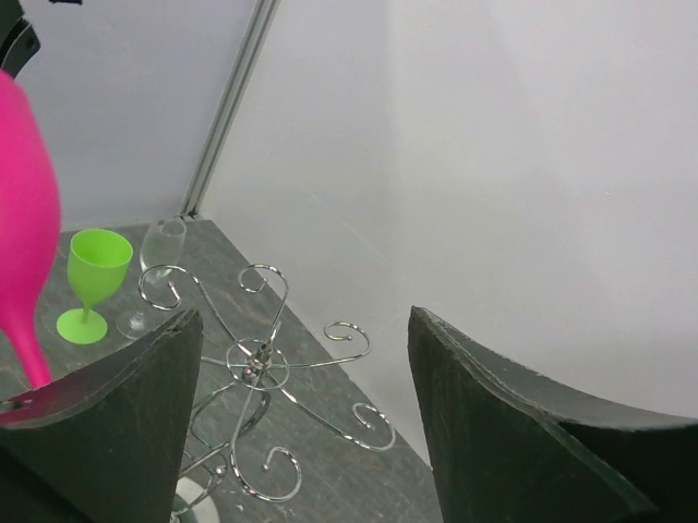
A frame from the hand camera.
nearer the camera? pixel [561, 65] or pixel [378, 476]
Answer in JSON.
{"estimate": "pixel [561, 65]"}
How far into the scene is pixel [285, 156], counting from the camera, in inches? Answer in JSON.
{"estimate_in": 38.2}
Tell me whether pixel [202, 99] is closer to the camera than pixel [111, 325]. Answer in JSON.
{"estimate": false}
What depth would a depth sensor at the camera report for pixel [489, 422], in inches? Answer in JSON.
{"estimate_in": 3.4}
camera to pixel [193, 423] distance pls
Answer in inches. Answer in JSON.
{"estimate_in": 26.8}
